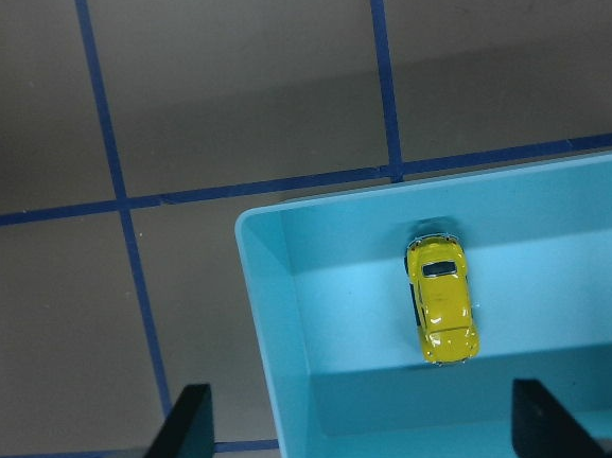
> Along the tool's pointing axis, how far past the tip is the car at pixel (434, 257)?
about 22.8 centimetres
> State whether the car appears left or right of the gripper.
right
